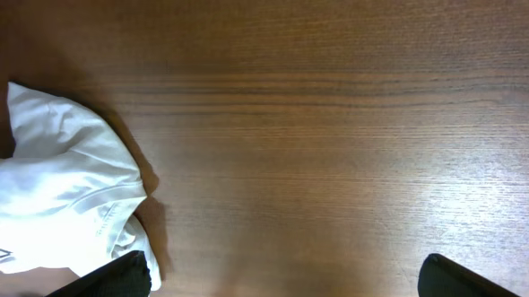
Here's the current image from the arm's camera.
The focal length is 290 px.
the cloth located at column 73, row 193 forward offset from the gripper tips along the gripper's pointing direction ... 0.186 meters
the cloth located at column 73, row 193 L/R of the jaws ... left
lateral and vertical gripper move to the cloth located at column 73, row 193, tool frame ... left: 0.222 meters, down: 0.085 meters
